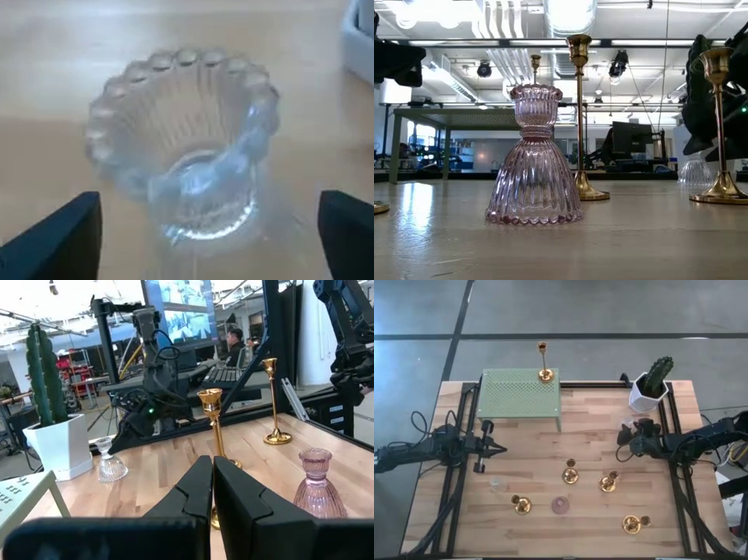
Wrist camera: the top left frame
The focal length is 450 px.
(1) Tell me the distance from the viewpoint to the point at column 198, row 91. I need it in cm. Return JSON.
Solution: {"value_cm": 10.3}
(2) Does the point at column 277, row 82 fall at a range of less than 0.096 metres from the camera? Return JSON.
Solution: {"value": false}
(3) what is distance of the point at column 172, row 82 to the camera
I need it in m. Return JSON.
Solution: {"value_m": 0.102}
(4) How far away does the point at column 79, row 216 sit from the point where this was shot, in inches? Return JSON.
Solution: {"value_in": 3.5}
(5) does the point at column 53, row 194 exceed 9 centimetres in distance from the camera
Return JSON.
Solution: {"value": true}
